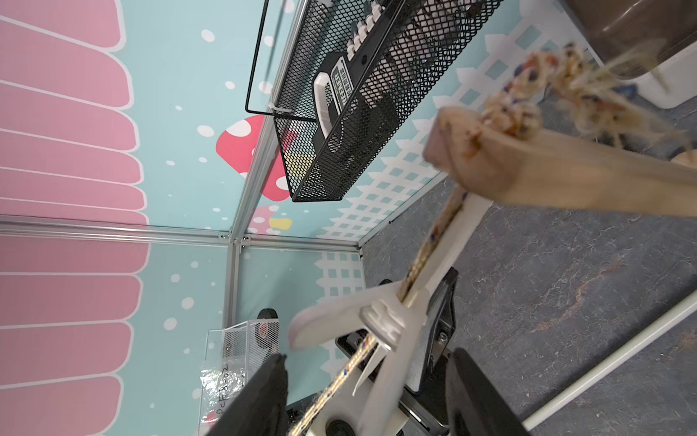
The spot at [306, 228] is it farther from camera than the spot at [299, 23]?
yes

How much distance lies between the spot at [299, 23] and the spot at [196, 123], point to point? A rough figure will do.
29 cm

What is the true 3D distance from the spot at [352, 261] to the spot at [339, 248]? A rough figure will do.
8 cm

